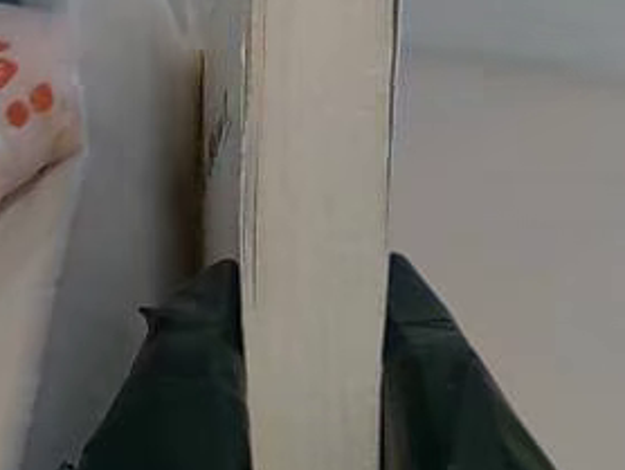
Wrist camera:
pixel 5,257-pixel 147,383 closer to camera ... Pixel 147,383
nearer item, pixel 241,277 vs pixel 621,169 ... Pixel 241,277
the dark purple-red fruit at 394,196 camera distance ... Not in this picture
the page block at 320,151 depth from viewpoint ... 7.7 centimeters
